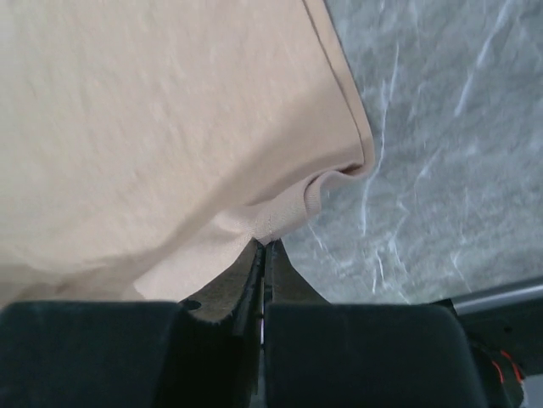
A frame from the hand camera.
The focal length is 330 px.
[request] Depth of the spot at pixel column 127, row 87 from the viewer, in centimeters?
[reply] 23.5cm
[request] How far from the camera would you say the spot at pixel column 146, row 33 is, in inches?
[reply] 8.6in
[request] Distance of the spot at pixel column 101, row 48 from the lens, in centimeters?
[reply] 22.7cm
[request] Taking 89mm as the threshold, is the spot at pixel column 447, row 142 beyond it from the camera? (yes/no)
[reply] yes
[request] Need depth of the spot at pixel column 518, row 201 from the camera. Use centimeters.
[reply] 22.3cm
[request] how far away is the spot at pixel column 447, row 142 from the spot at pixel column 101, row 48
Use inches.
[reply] 9.5in
